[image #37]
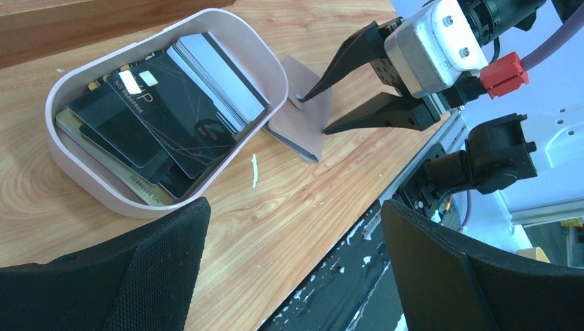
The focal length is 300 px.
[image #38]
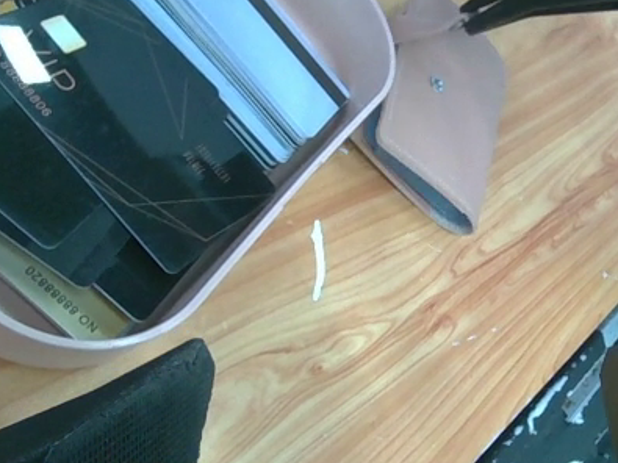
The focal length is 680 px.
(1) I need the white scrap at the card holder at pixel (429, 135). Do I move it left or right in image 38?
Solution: right
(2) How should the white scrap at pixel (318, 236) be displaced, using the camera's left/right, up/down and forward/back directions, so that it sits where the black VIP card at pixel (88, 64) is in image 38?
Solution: left 5.9cm, up 4.7cm, back 7.5cm
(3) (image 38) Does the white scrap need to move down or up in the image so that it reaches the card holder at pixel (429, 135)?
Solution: up
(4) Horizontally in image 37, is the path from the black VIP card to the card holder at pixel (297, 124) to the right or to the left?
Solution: right
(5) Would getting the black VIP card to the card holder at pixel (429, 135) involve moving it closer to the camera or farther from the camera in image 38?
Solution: farther
